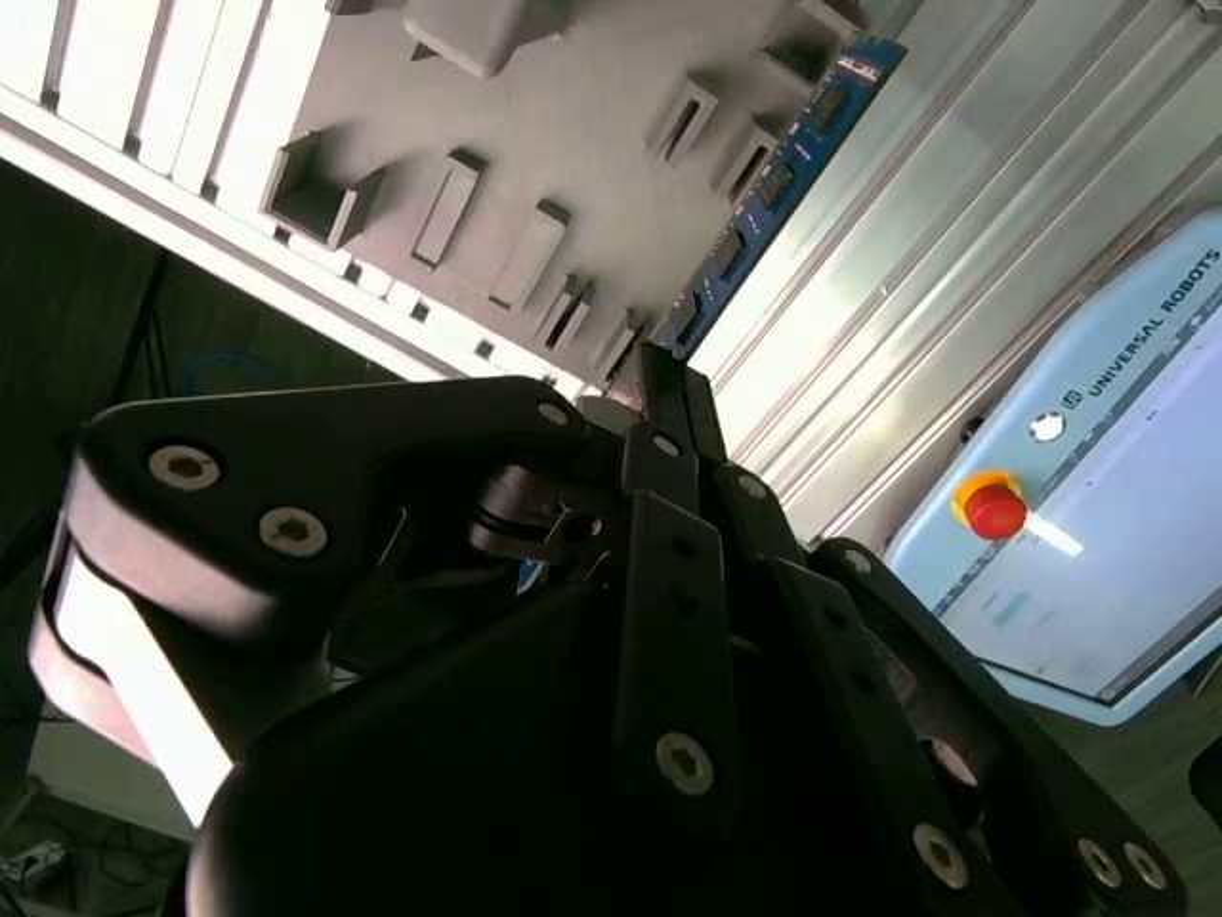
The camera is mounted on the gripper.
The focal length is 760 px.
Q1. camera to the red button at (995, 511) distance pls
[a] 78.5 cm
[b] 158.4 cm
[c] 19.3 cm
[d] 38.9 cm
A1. d

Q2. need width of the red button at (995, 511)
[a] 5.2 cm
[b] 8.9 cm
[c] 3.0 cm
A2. c

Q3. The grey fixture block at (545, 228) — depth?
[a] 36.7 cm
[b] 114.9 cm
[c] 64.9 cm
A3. a

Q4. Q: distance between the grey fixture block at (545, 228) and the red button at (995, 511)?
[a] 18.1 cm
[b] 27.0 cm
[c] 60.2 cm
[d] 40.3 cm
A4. b

